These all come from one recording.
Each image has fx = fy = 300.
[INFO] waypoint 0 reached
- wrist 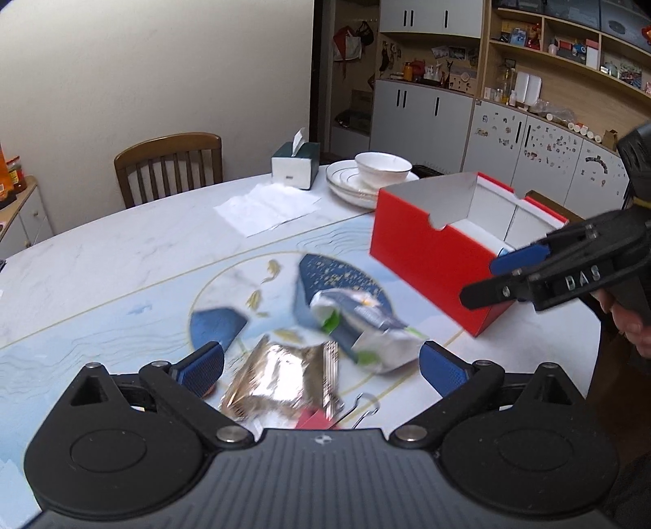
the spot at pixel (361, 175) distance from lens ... 23 inches
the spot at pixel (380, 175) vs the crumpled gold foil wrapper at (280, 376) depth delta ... 11 inches
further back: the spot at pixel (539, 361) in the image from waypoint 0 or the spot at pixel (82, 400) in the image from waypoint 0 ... the spot at pixel (539, 361) in the image from waypoint 0
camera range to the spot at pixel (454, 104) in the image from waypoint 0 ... 73 inches
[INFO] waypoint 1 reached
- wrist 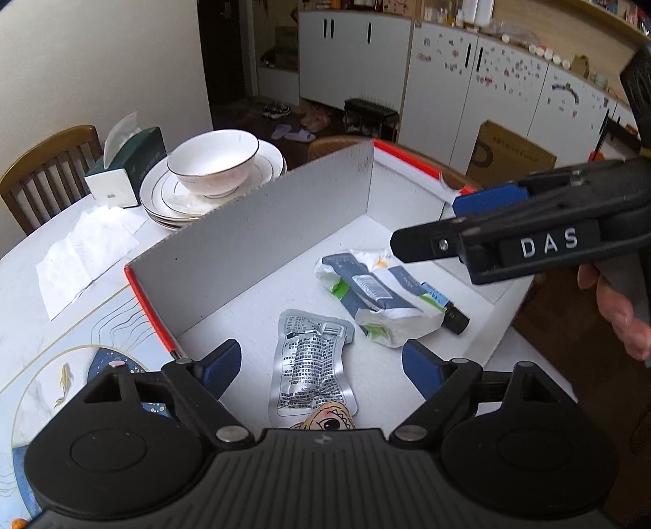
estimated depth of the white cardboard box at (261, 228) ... 11 inches
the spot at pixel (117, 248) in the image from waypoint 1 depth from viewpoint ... 14 inches
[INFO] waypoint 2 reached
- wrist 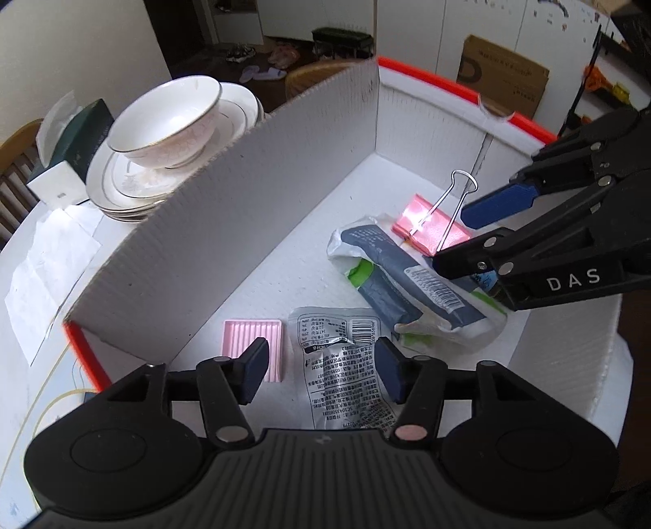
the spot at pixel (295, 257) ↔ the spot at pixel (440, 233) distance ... 4 inches
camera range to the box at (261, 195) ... 8 inches
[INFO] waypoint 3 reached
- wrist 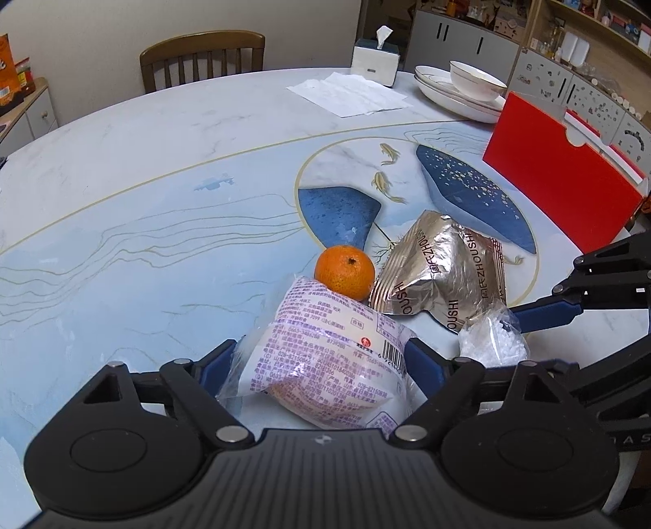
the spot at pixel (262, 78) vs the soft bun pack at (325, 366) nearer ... the soft bun pack at (325, 366)
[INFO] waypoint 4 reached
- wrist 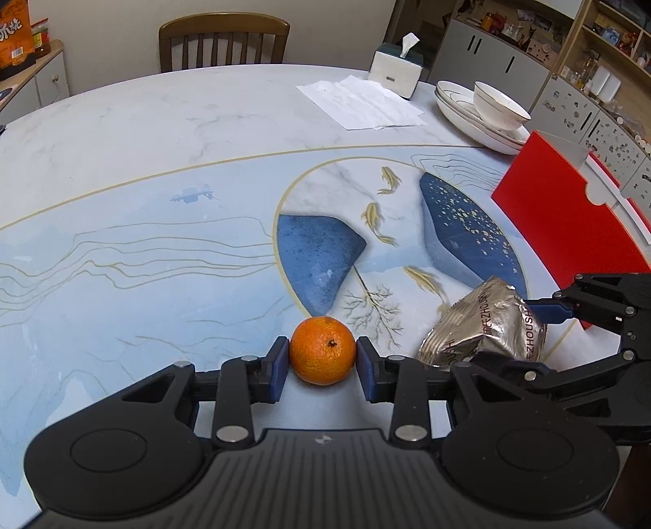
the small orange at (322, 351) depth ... 6 inches
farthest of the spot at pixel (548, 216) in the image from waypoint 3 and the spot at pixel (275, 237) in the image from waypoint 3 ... the spot at pixel (548, 216) in the image from waypoint 3
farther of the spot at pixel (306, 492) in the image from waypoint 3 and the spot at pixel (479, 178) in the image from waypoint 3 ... the spot at pixel (479, 178) in the image from waypoint 3
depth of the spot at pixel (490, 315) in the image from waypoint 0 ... 13 inches
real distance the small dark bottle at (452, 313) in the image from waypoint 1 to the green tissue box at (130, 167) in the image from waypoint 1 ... 18 inches
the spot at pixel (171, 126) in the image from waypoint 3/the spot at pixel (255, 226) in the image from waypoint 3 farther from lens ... the spot at pixel (171, 126) in the image from waypoint 3
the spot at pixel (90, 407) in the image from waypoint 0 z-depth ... 2 inches
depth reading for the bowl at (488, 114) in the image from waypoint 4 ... 16 inches
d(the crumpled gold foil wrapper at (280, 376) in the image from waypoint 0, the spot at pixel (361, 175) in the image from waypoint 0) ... 17 inches
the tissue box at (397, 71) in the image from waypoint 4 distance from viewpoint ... 17 inches
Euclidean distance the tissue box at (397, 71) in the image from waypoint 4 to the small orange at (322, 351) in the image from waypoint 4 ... 20 inches
